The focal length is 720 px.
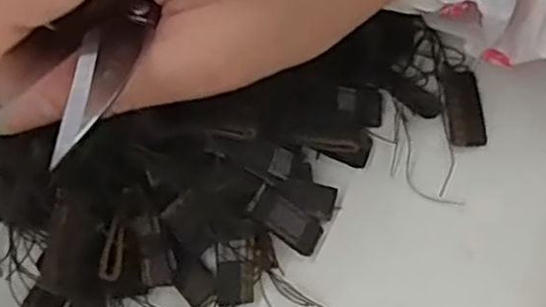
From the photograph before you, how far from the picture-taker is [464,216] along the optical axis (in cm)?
20.6

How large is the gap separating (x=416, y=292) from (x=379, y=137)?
0.046 meters

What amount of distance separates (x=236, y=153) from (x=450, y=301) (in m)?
0.072

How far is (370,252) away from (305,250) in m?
0.019

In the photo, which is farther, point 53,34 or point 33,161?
point 33,161

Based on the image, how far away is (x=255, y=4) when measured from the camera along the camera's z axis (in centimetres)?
14.6

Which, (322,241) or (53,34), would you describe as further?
(322,241)

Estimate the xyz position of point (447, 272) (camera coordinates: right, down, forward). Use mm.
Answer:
(48, 33, 200)

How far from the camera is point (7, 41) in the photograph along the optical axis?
14.3 cm

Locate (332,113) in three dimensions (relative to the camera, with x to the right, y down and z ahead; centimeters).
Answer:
(1.7, -1.1, 20.6)

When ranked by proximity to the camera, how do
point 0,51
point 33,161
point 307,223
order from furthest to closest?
point 307,223, point 33,161, point 0,51

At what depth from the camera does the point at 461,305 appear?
0.649ft

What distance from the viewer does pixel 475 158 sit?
0.694ft

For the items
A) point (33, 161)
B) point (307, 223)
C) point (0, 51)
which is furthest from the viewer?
point (307, 223)

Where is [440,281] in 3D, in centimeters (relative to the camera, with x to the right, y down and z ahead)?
(4.6, 3.5, 19.9)

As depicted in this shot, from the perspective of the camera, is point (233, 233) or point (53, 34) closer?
point (53, 34)

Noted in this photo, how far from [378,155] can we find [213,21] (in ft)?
0.260

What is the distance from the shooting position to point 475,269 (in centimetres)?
20.1

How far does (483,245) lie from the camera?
0.204 metres

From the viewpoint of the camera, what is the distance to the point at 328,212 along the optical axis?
20.1cm

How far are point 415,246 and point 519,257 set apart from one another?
0.097 feet

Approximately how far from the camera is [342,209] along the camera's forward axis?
0.205 meters

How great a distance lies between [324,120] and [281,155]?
0.070 ft
